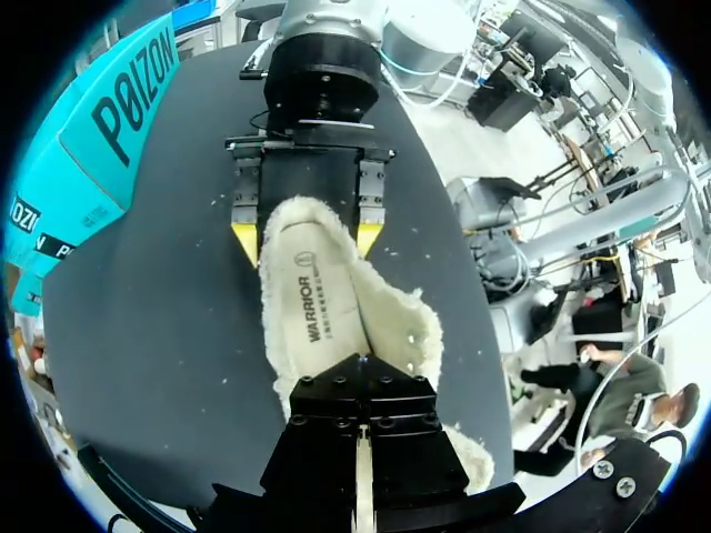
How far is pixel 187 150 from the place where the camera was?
7.55 inches

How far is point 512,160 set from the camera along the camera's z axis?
168.7cm

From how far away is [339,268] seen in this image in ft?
0.623

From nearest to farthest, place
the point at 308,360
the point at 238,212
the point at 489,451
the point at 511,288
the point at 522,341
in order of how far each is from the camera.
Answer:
the point at 238,212 < the point at 308,360 < the point at 489,451 < the point at 522,341 < the point at 511,288

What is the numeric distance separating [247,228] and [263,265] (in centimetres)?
3.1

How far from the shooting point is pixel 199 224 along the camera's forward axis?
184 millimetres

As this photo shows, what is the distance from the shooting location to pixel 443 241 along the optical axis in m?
0.259

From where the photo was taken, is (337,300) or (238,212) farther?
(337,300)

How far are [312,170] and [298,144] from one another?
0.263 ft

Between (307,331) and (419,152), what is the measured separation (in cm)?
26.7

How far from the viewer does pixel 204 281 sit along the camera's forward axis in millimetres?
176

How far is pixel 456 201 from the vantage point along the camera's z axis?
2.969 ft

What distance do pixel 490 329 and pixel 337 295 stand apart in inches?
7.77

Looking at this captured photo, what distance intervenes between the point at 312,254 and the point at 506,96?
2002 millimetres

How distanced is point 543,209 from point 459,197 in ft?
4.088

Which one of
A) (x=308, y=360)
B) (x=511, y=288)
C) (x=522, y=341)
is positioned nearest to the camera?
(x=308, y=360)

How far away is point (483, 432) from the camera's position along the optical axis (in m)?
0.222

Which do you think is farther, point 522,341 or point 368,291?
point 522,341

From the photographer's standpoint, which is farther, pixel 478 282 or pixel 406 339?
pixel 478 282

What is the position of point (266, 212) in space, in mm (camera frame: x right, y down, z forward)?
(-92, -58, 206)

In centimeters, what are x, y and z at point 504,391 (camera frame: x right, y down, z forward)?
(19.1, 15.9, 24.4)

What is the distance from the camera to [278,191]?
0.215 meters

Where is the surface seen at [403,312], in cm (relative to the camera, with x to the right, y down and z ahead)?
(2.3, 2.2, 12.9)
